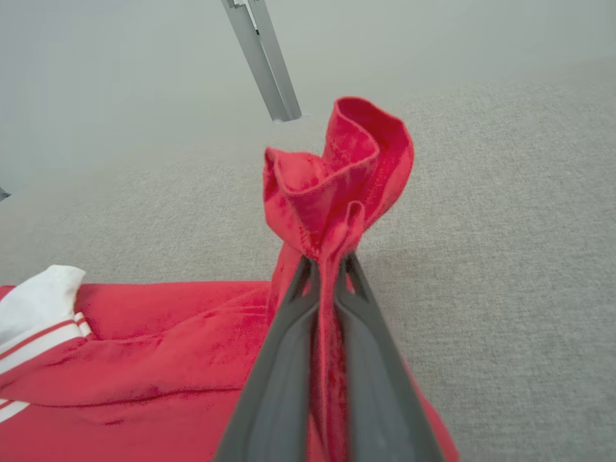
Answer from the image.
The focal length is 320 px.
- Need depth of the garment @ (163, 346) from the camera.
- It's about 189mm away.
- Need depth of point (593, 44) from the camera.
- It's about 519mm away.
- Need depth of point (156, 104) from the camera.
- It's about 744mm away.
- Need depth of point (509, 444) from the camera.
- It's about 126mm away.
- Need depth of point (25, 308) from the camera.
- It's about 215mm away.
